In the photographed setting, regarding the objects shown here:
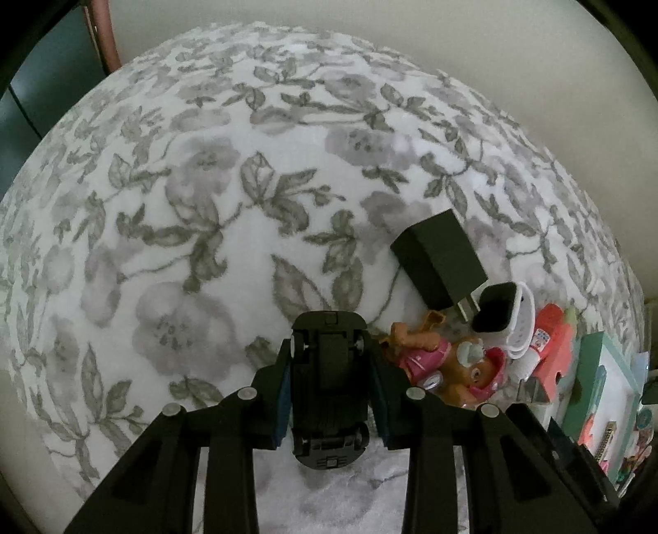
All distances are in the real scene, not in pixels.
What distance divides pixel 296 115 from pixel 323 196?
97mm

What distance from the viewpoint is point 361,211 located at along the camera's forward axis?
16.2 cm

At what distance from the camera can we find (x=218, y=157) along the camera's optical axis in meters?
0.163

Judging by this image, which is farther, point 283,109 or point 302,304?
point 283,109

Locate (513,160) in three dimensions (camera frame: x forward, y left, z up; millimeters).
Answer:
(212, -220, 144)

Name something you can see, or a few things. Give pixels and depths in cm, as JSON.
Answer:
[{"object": "toy car", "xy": [328, 382], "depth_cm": 9.6}]

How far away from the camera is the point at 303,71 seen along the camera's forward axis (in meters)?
0.217

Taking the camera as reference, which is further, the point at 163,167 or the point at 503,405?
the point at 163,167

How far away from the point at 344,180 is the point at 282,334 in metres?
0.112

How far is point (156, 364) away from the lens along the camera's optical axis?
0.119 meters

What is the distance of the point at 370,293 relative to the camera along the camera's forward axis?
14.6cm

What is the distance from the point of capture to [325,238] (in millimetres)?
153

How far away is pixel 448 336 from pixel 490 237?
0.304ft

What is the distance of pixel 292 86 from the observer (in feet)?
0.666

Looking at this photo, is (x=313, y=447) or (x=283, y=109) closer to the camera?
(x=313, y=447)

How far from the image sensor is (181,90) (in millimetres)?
194

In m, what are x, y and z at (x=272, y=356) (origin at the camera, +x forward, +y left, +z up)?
(0.130, 0.030, -0.040)

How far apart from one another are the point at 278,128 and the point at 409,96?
0.539 ft
